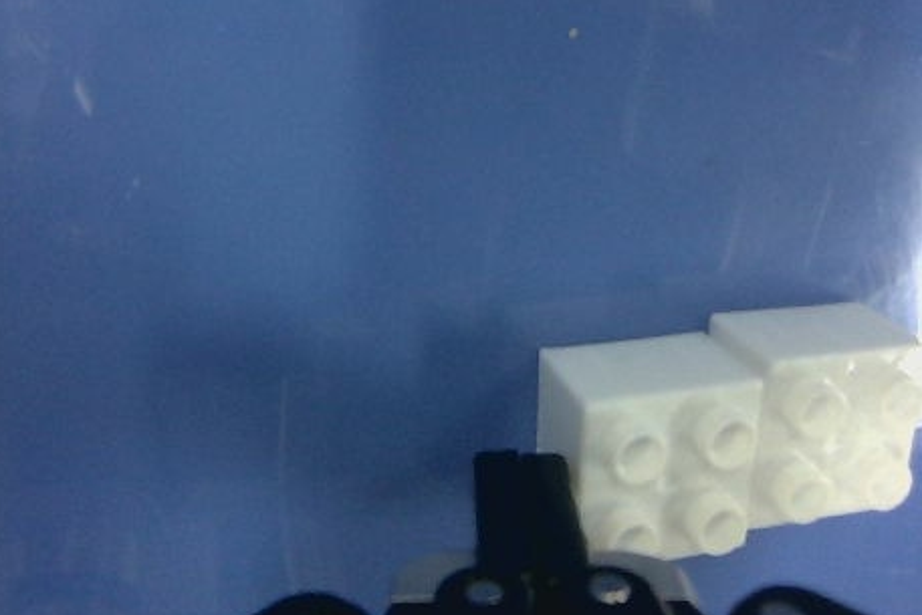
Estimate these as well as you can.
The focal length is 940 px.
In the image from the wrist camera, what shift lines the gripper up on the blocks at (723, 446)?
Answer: Right: 3.3 centimeters and up: 1.4 centimeters
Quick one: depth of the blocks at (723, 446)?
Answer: About 15.2 centimeters
